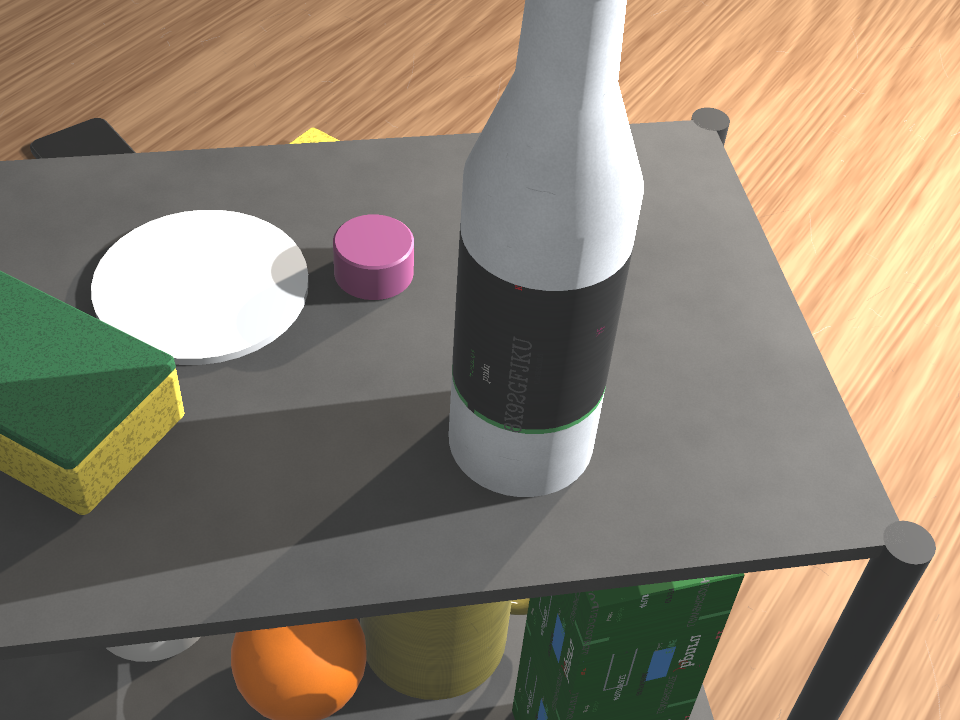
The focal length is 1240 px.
Question: Is the cylinder at pixel (x=373, y=257) nearer to the point the photo was taken from than pixel (x=341, y=598)? Return a boolean.
Answer: False

Question: Does pixel (x=114, y=417) appear closer to the camera than the coaster at pixel (x=202, y=285) in this picture? Return a boolean.
Answer: True

Question: Estimate depth: pixel (x=752, y=323). I need it in cm. Leave out the unit.
Answer: 56.6

Question: Between the coaster at pixel (x=202, y=285) and the cylinder at pixel (x=373, y=257), how far is it (cm)? Leave out the unit.
Answer: 7.8

